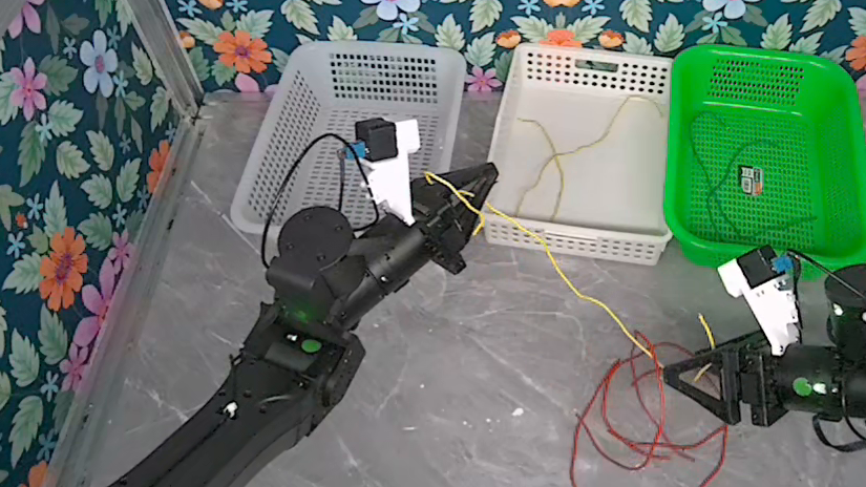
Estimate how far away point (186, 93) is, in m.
1.225
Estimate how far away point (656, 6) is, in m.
1.132
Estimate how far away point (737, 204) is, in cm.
109.1
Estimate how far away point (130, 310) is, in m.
1.025
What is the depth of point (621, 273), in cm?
101.9
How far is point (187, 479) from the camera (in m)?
0.481
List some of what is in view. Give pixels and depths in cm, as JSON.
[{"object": "green cable", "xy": [712, 193], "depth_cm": 109.4}, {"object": "red cable", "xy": [596, 396], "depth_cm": 91.4}, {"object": "green plastic basket", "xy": [773, 149], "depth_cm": 115.3}, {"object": "white mesh basket", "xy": [309, 126], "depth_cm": 114.8}, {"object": "cream perforated basket", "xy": [581, 148], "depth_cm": 115.3}]
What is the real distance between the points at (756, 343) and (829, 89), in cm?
61.5
